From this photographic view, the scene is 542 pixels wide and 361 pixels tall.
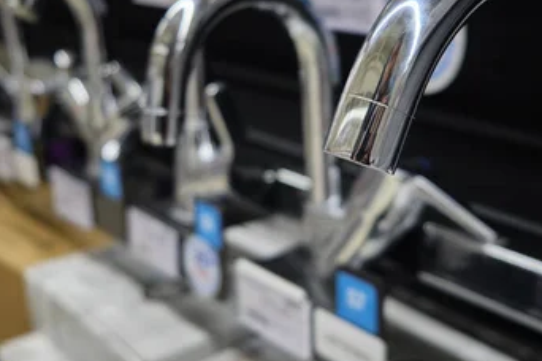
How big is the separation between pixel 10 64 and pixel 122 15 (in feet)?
0.62

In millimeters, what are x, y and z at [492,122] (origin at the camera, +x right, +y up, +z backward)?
(214, 56, -773)

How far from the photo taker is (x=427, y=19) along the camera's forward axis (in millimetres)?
334

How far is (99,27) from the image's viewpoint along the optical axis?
2.94ft

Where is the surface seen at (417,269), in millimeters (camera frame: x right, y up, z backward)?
(126, -77, -690)

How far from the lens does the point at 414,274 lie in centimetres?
70

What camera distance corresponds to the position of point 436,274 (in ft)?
2.25

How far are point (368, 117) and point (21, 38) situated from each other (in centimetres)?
86

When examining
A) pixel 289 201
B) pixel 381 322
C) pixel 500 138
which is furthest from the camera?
pixel 289 201

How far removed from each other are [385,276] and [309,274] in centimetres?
8

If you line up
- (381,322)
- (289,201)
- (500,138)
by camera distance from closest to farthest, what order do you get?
(381,322) < (500,138) < (289,201)

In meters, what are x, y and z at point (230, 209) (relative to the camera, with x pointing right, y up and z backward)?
(-0.04, -0.03, -0.80)

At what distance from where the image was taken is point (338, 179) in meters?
0.70

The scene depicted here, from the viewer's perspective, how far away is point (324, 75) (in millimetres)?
639

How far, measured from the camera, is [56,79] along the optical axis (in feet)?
3.39

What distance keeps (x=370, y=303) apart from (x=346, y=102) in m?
0.27

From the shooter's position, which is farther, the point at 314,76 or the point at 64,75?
the point at 64,75

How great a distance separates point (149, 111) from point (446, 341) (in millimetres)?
342

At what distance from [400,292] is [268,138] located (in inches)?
12.4

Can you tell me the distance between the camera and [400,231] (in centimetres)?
66

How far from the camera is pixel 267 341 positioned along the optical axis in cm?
76

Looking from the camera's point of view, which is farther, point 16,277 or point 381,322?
point 16,277

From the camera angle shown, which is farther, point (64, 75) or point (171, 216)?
point (64, 75)
